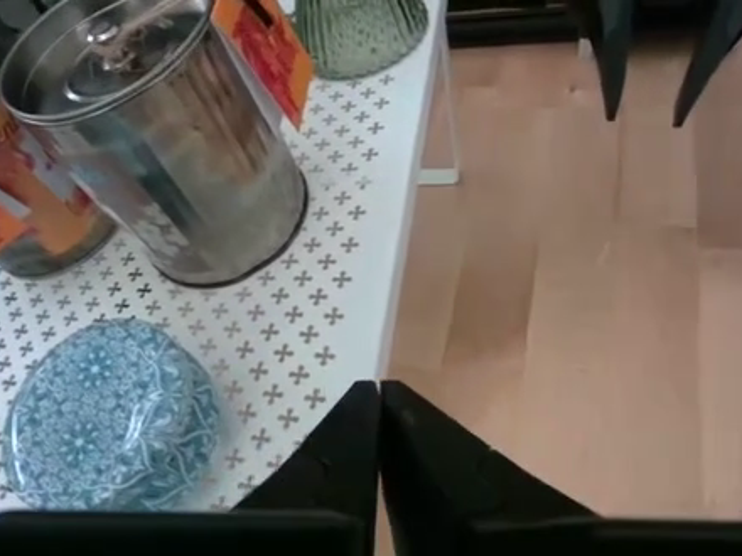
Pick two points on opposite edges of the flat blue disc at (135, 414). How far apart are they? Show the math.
Physical size ≈ 6.6 cm
Endpoints: (9, 414), (221, 414)
Size in pixels = 221 - 9 = 212 px
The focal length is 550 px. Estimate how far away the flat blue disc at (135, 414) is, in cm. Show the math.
Depth = focal length * physical size / size in pixels = 550 * 6.6 / 212 = 17.1 cm
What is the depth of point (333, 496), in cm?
6.2
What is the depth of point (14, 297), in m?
0.257
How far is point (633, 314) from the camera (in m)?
0.333
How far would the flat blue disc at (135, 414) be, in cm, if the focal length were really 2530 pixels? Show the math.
Depth = focal length * physical size / size in pixels = 2530 * 6.6 / 212 = 78.8 cm
